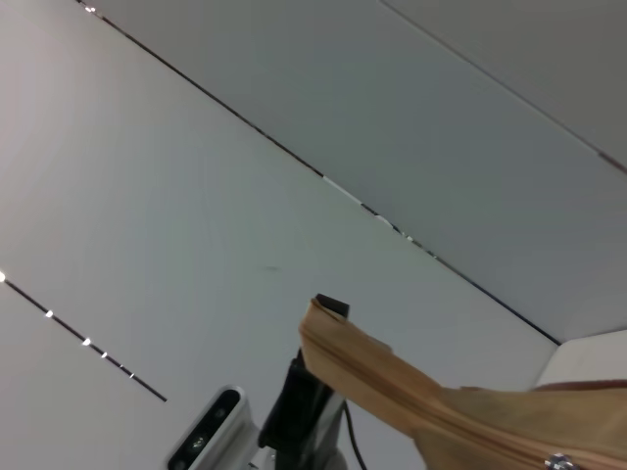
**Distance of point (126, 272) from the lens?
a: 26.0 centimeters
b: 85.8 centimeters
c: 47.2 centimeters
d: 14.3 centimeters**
b: 85.8 centimeters

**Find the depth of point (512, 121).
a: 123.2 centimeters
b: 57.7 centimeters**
b: 57.7 centimeters

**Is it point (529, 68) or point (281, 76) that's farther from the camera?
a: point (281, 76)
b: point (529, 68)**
a: point (281, 76)

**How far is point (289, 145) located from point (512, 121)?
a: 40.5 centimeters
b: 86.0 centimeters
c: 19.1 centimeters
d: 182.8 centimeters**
a: 40.5 centimeters

